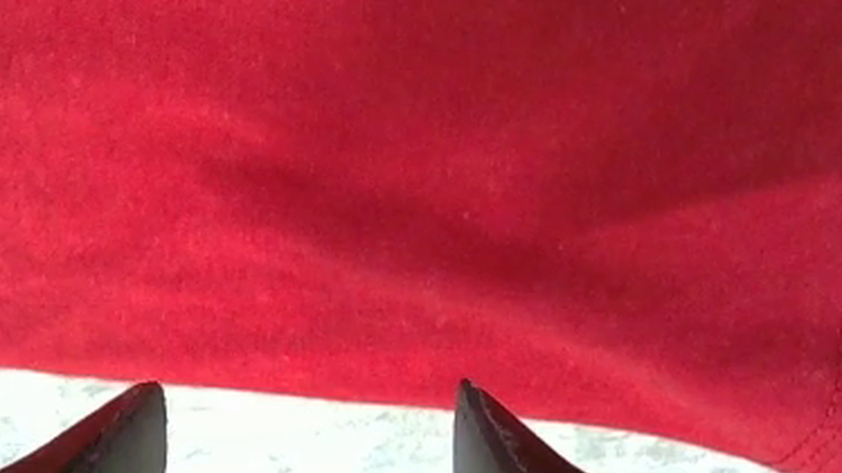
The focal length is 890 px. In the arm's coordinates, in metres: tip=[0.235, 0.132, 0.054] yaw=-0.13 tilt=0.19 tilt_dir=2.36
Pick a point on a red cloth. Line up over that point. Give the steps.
Red cloth: pixel (597, 88)
Spot straight below the gripper: (339, 266)
Offset right in the picture ≈ 0.042 m
Offset up in the picture ≈ 0.040 m
Picture right, in the arm's axes = (cos(yaw), sin(yaw)) = (cos(-0.13), sin(-0.13)) = (0.992, -0.130)
Picture up, in the arm's axes = (-sin(yaw), cos(yaw)) = (0.130, 0.992)
Move = offset right × picture right + offset up × picture up = 0.042 × (0.992, -0.130) + 0.040 × (0.130, 0.992) = (0.047, 0.034) m
Target = tip + move = (0.235, 0.132) + (0.047, 0.034) = (0.282, 0.166) m
Length of the move = √(0.047² + 0.034²) = 0.058 m
Lined up to begin with (within 0.02 m)? 0.058 ≥ 0.02, so no
